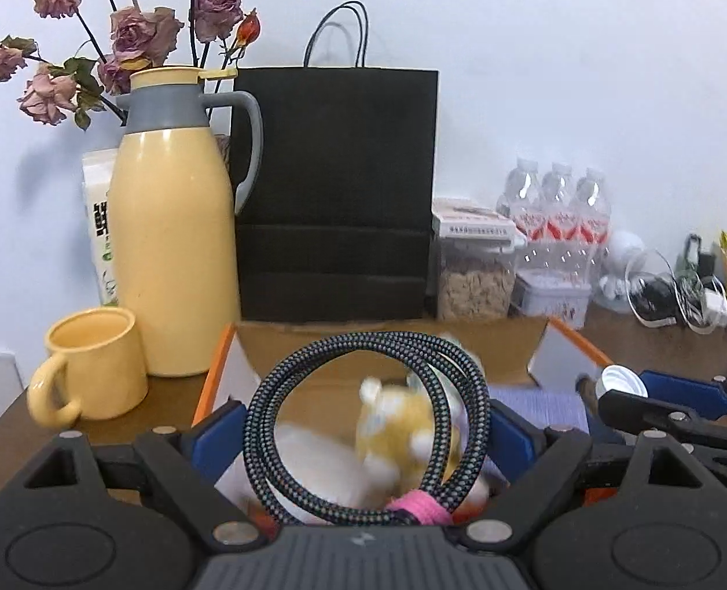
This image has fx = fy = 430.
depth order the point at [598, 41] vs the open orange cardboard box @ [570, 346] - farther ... the point at [598, 41]
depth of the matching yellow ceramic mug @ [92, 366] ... 321 mm
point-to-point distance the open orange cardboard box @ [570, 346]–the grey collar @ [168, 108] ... 451 mm
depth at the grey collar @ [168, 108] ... 356 mm
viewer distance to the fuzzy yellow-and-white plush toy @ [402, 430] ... 233 mm
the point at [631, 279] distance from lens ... 645 mm
